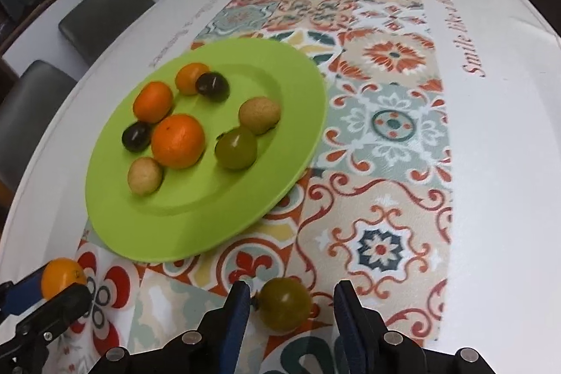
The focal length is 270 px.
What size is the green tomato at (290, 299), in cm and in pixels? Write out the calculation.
True span ~ 2.8 cm
Endpoints: (260, 317), (308, 290)
Apparent span = sqrt((308 - 260)**2 + (317 - 290)**2) = 55 px
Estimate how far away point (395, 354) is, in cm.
6.8
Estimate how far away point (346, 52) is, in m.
0.213
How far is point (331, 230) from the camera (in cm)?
15.4
